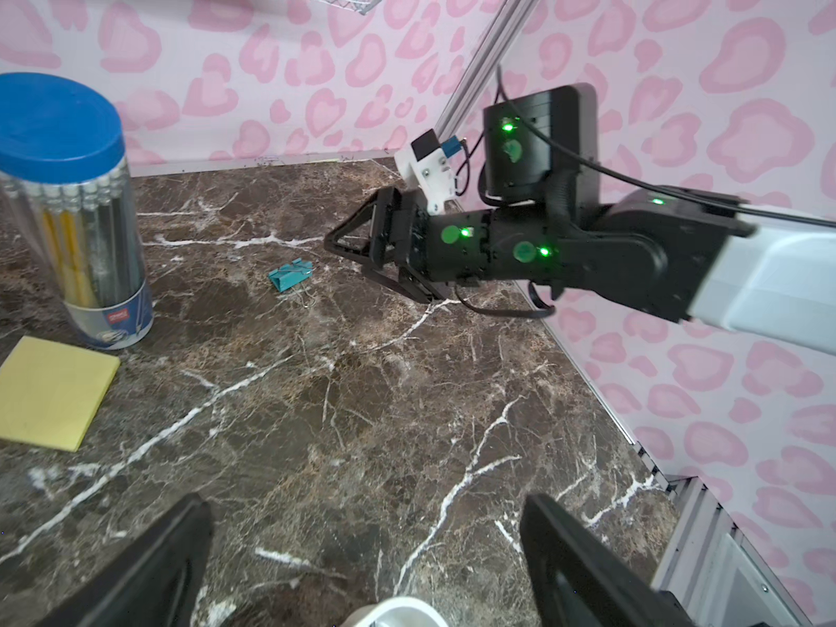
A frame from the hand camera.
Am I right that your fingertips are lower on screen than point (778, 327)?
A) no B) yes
B
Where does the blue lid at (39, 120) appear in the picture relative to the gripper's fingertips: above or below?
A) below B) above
B
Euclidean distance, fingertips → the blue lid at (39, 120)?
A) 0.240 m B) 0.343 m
A
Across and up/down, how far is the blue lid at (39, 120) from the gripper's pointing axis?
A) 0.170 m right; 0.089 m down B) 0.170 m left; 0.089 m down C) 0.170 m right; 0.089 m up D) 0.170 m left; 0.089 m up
D
